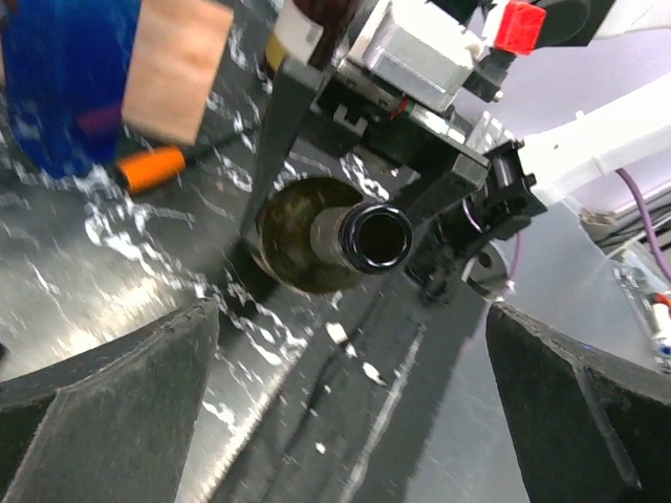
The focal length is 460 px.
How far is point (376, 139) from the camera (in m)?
0.276
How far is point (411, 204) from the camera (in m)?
0.280
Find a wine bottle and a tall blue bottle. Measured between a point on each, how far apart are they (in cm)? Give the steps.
Wine bottle: at (333, 238), depth ≈ 18.4 cm
Tall blue bottle: at (67, 37), depth ≈ 27.5 cm
Gap across the image ≈ 21.1 cm
Depth gap = 27.5 - 18.4 = 9.1 cm
Total distance = √(gap across the image² + depth gap²) = √(21.1² + 9.1²) = 23.0 cm
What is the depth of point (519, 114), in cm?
76.2
